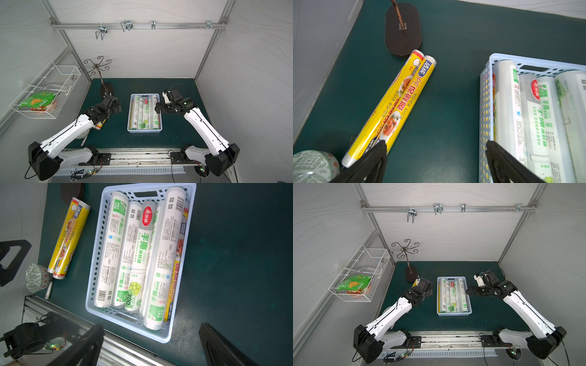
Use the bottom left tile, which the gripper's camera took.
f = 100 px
I need to point straight at the white-and-green rolls at pixel (136, 249). How much left/right, how much up/down?
left: 3.6 centimetres / up: 1.4 centimetres
need to line the fingers up with the basket at pixel (126, 321), which way, left or right?
left
In the approach direction, what's the distance between the fingertips and the basket at pixel (126, 321)?
roughly 12.5 centimetres
Forward gap along the tool axis between gripper tips and the white-and-green rolls at pixel (136, 249)?
roughly 22.3 centimetres
